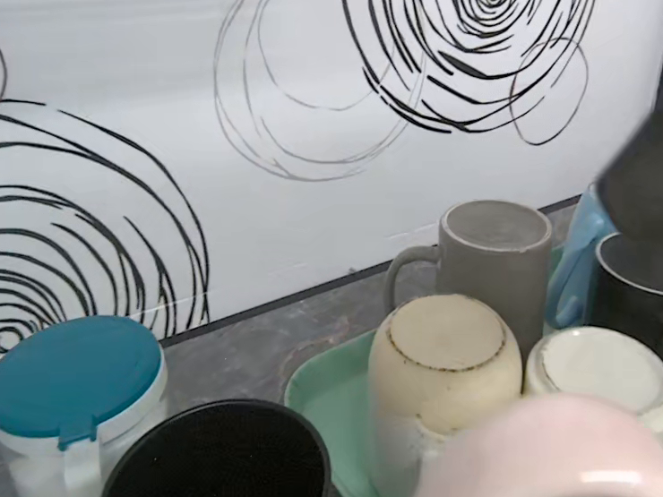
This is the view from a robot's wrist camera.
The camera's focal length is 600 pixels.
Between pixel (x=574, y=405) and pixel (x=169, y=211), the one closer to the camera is pixel (x=574, y=405).
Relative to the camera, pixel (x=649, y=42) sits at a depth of 27.2 inches.
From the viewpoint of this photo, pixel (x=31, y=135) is 17.6 inches away.
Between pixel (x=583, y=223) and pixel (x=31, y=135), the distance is 15.9 inches.
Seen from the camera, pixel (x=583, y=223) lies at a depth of 17.5 inches.
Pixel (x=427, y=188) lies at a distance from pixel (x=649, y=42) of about 14.0 inches.
